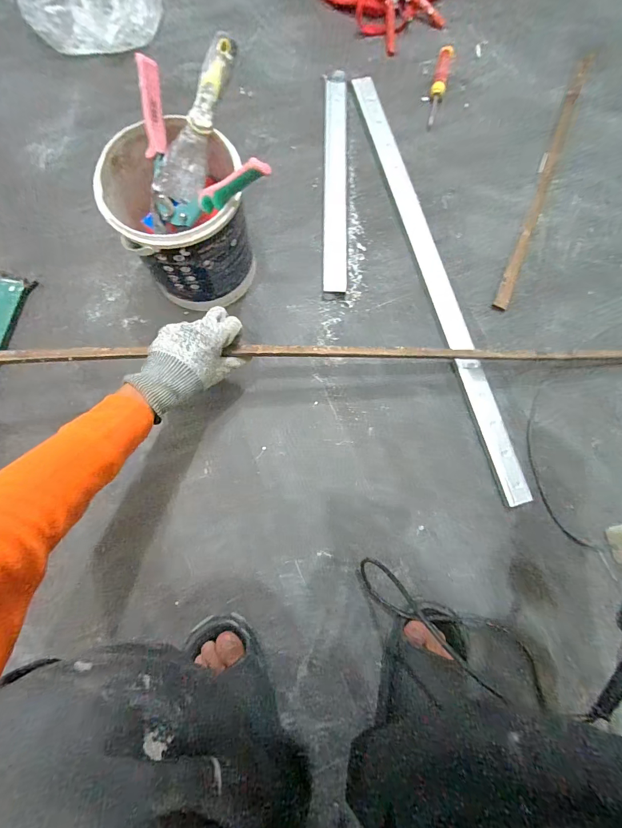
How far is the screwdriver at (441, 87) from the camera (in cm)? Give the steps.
Opposite edges: (448, 45), (428, 129)
Real span across the line of sight ≈ 17.1 cm
Span in pixels = √((448 - 428)² + (129 - 45)²) = 86 px
Focal length ≈ 360 px
Depth = focal length · real span / span in pixels = 360 · 17.1 / 86 = 71.6 cm
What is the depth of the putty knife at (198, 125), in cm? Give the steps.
Opposite edges: (236, 44), (170, 200)
Real span across the line of sight ≈ 21.3 cm
Span in pixels = √((236 - 170)² + (200 - 44)²) = 169 px
Depth = focal length · real span / span in pixels = 360 · 21.3 / 169 = 45.4 cm
